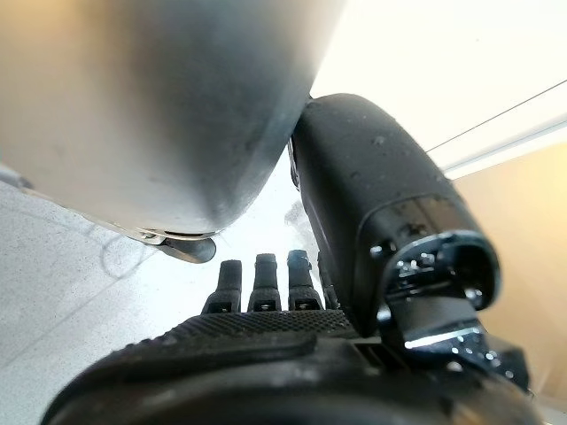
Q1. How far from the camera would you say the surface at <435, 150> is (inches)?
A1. about 24 inches

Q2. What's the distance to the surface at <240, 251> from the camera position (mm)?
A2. about 747 millimeters

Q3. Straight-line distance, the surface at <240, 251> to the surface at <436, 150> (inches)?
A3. about 19 inches

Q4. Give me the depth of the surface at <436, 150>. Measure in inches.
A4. about 24 inches

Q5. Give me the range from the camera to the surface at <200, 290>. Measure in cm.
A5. about 74 centimeters

